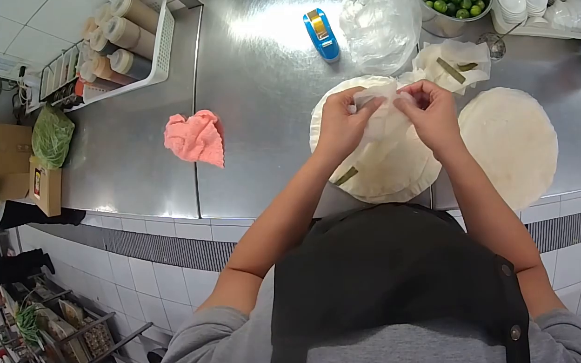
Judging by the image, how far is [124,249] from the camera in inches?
80.77

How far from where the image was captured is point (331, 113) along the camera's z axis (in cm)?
38.7

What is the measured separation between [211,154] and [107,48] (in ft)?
1.276

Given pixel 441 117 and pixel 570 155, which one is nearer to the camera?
pixel 441 117

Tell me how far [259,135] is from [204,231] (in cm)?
126.7

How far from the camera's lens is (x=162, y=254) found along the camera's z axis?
6.307ft

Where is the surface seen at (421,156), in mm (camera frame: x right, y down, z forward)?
(262, -48, 530)

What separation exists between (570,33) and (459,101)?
367 mm

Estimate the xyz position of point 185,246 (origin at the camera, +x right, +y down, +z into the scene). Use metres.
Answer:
(-0.729, 0.452, 1.843)

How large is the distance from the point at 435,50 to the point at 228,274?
0.575 metres

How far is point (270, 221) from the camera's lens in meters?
0.397

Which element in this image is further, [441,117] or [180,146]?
[180,146]

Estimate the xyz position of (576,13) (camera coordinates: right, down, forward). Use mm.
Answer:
(637, -380, 311)

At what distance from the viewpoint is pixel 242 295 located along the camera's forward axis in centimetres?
33.4

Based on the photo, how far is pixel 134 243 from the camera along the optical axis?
78.70 inches

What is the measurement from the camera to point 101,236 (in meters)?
2.123

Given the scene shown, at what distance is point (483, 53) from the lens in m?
0.468

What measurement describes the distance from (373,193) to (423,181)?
0.352 feet

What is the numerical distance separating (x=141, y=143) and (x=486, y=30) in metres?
0.961

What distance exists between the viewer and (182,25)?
698 millimetres
